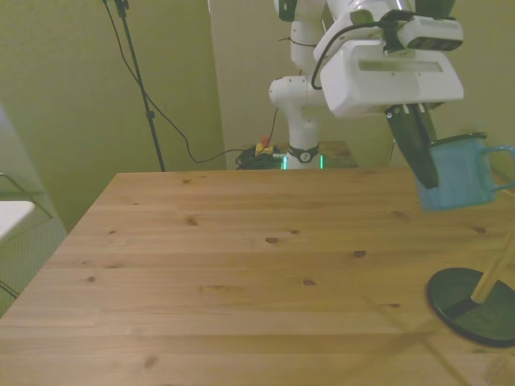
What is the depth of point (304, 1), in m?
0.770
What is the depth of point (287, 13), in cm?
79.6
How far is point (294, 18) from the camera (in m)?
0.814
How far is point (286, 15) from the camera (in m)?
0.804
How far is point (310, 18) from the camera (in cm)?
81.7
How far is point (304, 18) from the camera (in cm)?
81.7
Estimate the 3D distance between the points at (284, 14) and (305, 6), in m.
0.054
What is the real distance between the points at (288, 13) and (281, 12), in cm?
1.9
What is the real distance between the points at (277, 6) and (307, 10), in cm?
7.8
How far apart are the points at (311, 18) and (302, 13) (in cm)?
3.2
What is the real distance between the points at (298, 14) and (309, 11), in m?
0.028
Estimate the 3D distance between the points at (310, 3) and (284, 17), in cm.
7.1
